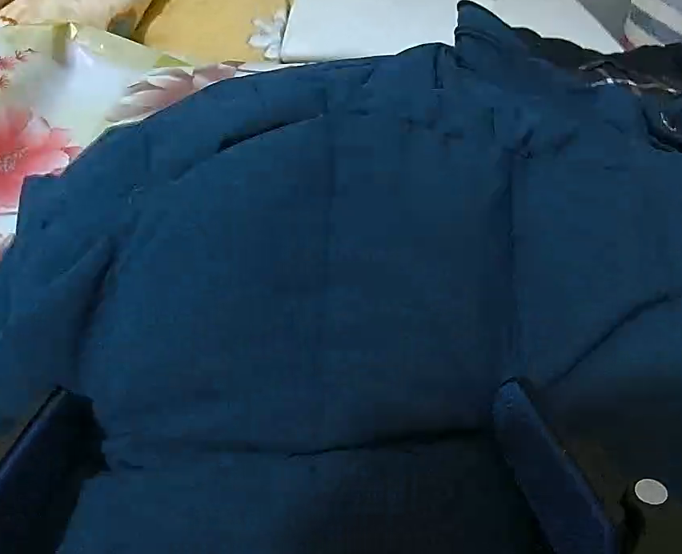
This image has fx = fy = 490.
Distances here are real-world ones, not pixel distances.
- the point at 353,27 / the point at 371,71 distance: 48.9 centimetres
- the point at 118,356/the point at 638,85 closer to camera: the point at 118,356
- the point at 372,274 z distance from camera: 10.8 centimetres
- point-to-point distance the point at 317,448–the point at 45,291: 7.5 centimetres
- measured depth of the point at 45,291: 10.5 centimetres
- the point at 371,71 depth (from camera): 20.7 centimetres
